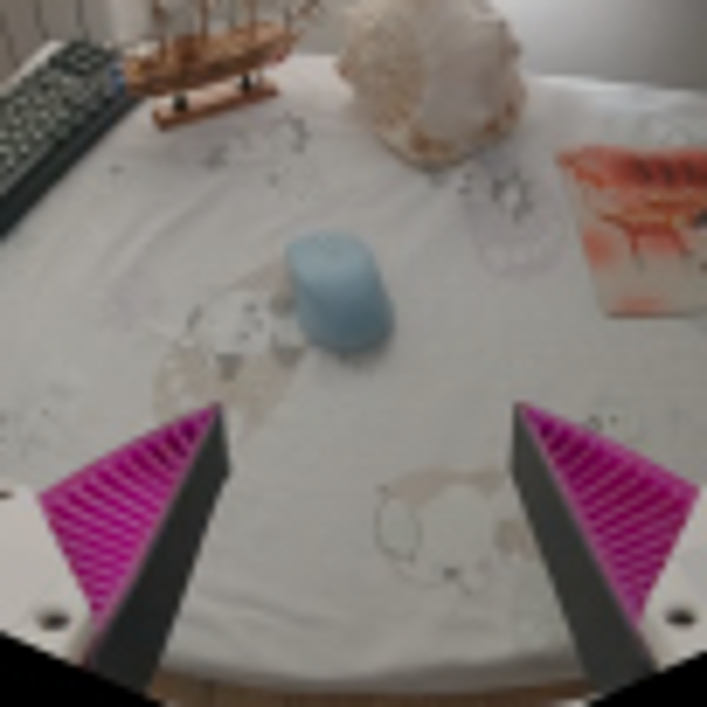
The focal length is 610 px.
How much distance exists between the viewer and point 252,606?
0.316 metres

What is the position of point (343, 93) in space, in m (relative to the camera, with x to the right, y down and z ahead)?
(-0.012, -0.261, 0.575)

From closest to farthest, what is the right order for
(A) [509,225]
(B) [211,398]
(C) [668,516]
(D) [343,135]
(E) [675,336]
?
(C) [668,516] < (B) [211,398] < (E) [675,336] < (A) [509,225] < (D) [343,135]

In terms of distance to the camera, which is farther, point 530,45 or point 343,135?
point 530,45

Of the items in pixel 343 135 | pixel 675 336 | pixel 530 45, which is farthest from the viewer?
pixel 530 45

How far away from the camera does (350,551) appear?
0.336m

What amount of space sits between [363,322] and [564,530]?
0.963 feet

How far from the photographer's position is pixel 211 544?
335 mm

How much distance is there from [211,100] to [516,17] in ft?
1.594

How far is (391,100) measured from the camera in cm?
50.6

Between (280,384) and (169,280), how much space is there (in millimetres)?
122

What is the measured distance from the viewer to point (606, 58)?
77.5 centimetres

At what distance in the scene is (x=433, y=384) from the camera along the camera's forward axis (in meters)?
0.397

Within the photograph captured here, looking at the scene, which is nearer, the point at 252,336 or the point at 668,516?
the point at 668,516

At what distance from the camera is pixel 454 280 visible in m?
0.445

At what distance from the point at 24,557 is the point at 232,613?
252 mm

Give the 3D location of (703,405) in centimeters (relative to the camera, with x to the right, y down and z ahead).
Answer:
(24.4, 5.2, 38.0)

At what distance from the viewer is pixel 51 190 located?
1.582 feet

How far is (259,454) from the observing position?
368 mm

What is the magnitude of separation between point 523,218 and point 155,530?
0.439 meters

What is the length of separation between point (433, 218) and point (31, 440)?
0.349m

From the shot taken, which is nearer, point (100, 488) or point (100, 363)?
point (100, 488)

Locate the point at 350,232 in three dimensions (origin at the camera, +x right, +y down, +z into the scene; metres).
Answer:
(-0.003, -0.094, 0.470)
